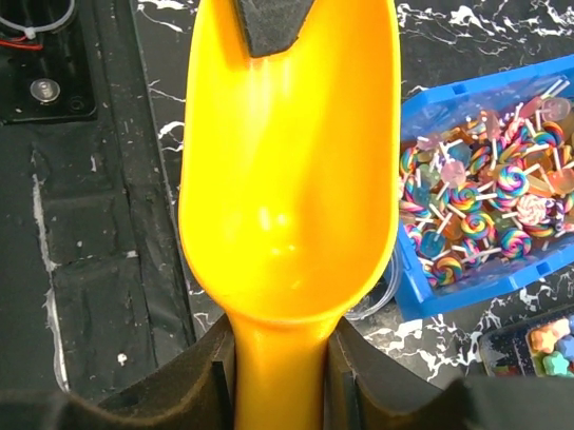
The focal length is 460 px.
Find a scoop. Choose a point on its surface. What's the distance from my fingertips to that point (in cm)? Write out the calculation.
Where the fingertips would meet: pixel (282, 316), depth ≈ 14.9 cm
Scoop: pixel (288, 213), depth ≈ 14.1 cm
Ahead = object depth - fingertip depth = 14.1 - 14.9 = -0.8 cm
Right of the fingertips ≈ 0.2 cm
Down from the fingertips ≈ -3.3 cm
Distance = √(ahead² + right² + down²) = √((-0.8)² + 0.2² + (-3.3)²) = 3.4 cm
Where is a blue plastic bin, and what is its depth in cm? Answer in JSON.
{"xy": [437, 108], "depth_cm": 33.3}
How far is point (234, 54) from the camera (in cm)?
13.3
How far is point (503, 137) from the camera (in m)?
0.396
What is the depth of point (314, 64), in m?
0.140
